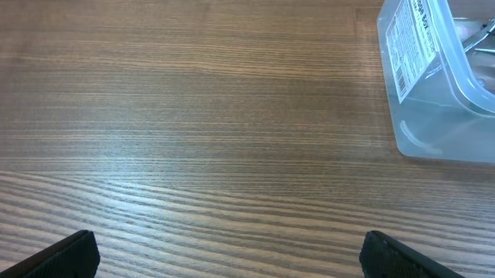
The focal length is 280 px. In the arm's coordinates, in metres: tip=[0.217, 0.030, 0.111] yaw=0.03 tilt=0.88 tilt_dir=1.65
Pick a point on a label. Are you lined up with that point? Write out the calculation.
Label: at (410, 40)
Going straight down, the gripper lands at: (241, 258)
Error right in the picture ≈ 0.132 m
Error up in the picture ≈ 0.151 m
Picture right, in the arm's axes = (cos(yaw), sin(yaw)) = (cos(0.03), sin(0.03)) = (1.000, 0.030)
Picture up, in the arm's axes = (-sin(yaw), cos(yaw)) = (-0.030, 1.000)
Move = error right * picture right + error up * picture up = 0.132 * (1.000, 0.030) + 0.151 * (-0.030, 1.000) = (0.127, 0.155) m
New position = tip + move = (0.217, 0.030) + (0.127, 0.155) = (0.344, 0.185) m
Distance to move = sqrt(0.127^2 + 0.155^2) = 0.200 m
Lined up (within 0.02 m)? 0.200 >= 0.02, so no
